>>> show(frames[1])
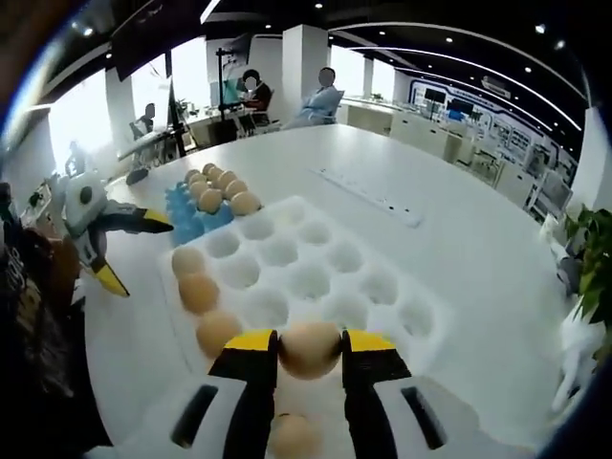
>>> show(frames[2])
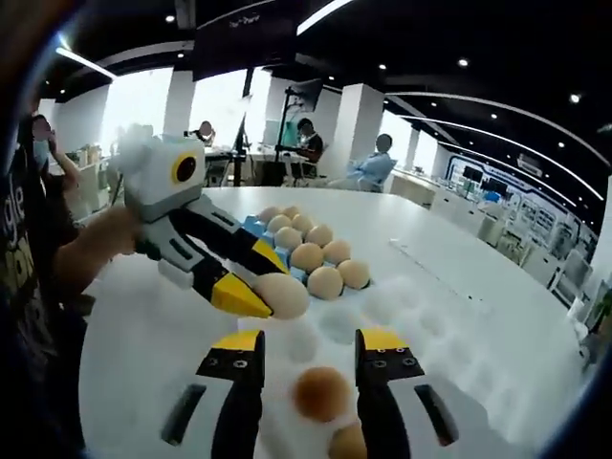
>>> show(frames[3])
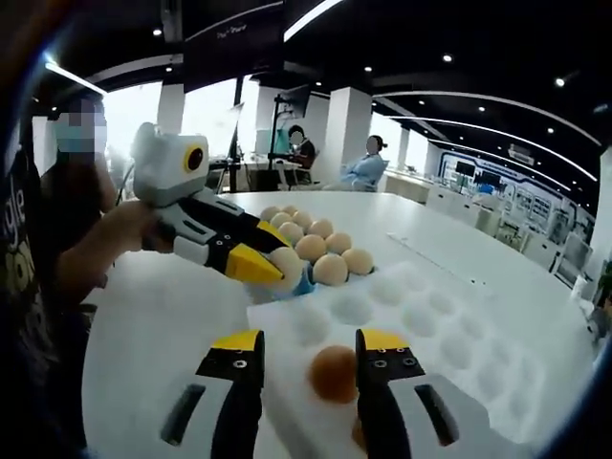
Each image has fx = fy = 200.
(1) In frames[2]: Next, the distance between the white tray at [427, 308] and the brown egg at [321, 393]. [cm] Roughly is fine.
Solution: The distance from the white tray at [427, 308] to the brown egg at [321, 393] is 18cm.
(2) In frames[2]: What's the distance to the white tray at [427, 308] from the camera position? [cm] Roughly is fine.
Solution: The camera is separated from the white tray at [427, 308] by 22cm.
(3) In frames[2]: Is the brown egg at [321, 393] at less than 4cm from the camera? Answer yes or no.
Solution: No
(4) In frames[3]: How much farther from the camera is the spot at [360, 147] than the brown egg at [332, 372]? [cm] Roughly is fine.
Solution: The spot at [360, 147] is more remote from the camera than the brown egg at [332, 372] by 416cm.
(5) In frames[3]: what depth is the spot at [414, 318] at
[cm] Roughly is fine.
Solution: Along the camera's viewing axis, the spot at [414, 318] is 17cm out.
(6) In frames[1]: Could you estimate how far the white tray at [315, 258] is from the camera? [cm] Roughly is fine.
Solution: The scene depth at the white tray at [315, 258] is 23cm.
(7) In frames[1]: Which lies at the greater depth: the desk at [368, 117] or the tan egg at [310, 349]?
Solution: Measured from the camera, the farther of the desk at [368, 117] and the tan egg at [310, 349] is the desk.
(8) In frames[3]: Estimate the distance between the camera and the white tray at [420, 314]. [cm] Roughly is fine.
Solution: The scene depth at the white tray at [420, 314] is 18cm.
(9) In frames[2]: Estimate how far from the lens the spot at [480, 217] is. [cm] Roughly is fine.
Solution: The scene depth at the spot at [480, 217] is 177cm.
